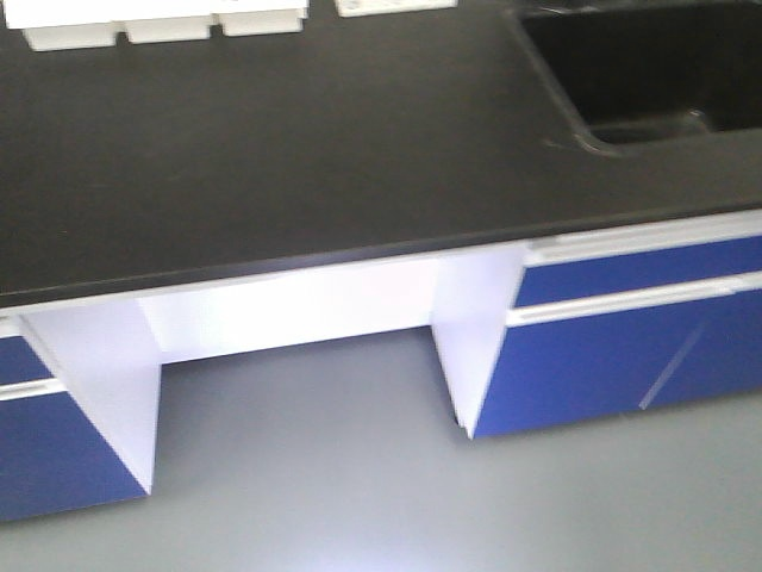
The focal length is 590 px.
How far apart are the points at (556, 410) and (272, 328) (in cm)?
66.7
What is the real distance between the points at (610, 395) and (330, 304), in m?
0.628
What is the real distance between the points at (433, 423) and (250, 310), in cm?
50.5
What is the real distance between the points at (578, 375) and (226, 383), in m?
0.856
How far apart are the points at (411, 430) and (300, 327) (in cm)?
35.9
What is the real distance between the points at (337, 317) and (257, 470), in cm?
38.9
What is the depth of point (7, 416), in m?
0.875
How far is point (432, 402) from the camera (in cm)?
142.2
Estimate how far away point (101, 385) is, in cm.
92.4
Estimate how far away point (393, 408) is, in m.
1.417
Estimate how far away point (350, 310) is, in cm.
138.4
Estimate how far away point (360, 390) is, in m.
1.452
